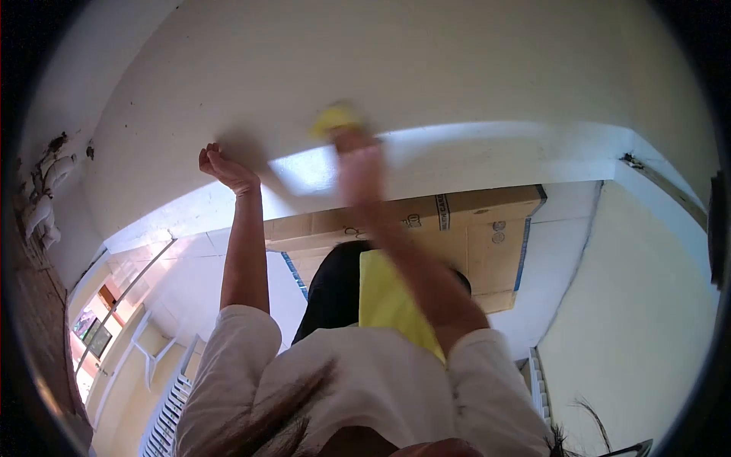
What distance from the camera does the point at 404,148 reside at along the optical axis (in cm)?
34.3

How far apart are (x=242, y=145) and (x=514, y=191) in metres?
0.53

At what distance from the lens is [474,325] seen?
27.0 centimetres

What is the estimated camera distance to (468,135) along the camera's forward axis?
32.1 centimetres

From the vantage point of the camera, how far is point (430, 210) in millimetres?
428

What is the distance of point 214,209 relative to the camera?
47.9cm

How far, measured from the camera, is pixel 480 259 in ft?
1.78

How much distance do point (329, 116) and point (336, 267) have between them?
325mm

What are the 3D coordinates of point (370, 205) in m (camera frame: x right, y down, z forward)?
(0.004, -0.039, 0.373)

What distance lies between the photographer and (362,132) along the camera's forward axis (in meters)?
0.33

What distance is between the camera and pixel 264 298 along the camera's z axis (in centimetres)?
33.8

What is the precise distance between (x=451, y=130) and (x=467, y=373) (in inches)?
12.96

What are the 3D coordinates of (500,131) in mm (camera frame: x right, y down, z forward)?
(211, -158, 310)

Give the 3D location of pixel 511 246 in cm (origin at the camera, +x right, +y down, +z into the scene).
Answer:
(35.5, 3.9, 50.4)

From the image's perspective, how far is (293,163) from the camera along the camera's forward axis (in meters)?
0.39
